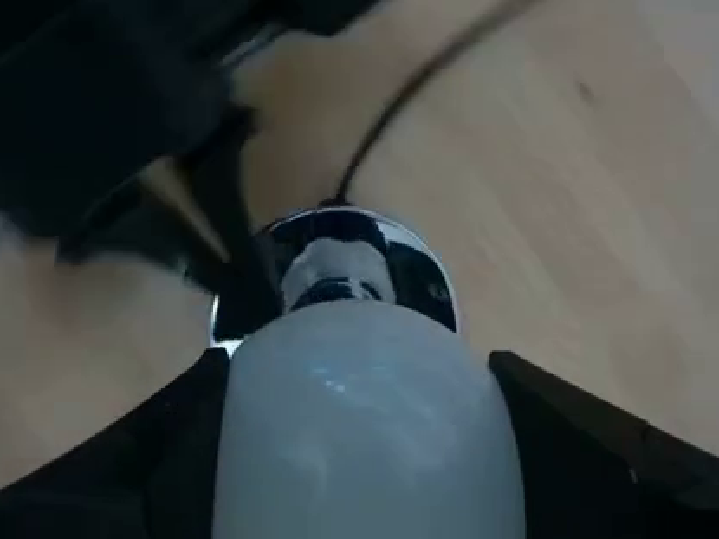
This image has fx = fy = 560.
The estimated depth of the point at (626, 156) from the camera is 23.7 centimeters.
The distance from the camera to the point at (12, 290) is 22.2 centimeters.
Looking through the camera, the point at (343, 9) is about 15.3 centimeters away.
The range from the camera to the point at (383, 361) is 8.9 centimeters.
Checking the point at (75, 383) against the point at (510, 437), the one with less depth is the point at (510, 437).
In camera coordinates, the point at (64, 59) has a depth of 9.0 centimeters.
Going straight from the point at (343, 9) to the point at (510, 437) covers 11.8 centimeters.
